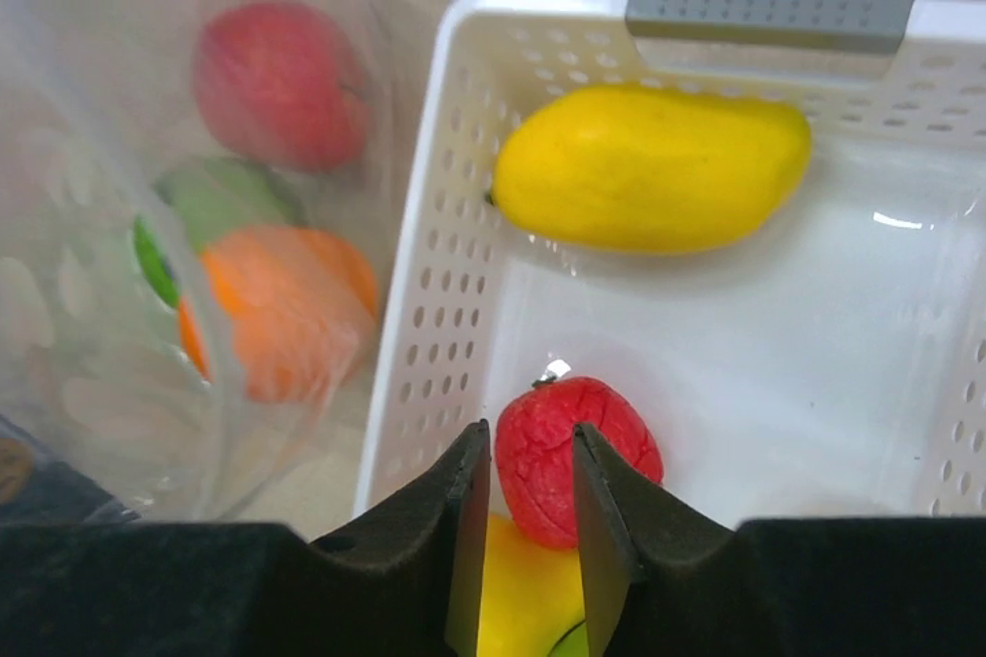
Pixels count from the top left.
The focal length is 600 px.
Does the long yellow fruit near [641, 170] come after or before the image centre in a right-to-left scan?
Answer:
before
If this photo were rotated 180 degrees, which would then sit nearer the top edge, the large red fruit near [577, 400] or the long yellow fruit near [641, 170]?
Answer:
the large red fruit
